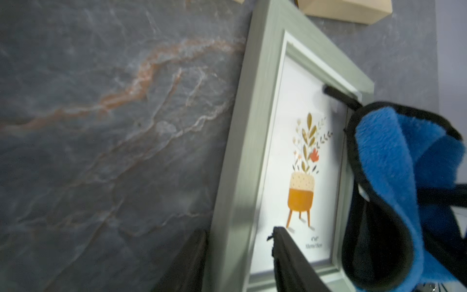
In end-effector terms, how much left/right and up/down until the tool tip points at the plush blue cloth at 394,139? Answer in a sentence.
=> The alignment correction needed for the plush blue cloth at 394,139 in the tool frame is 12 centimeters right and 4 centimeters up.
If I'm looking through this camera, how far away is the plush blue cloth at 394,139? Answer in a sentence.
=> The plush blue cloth at 394,139 is at a depth of 12 centimeters.
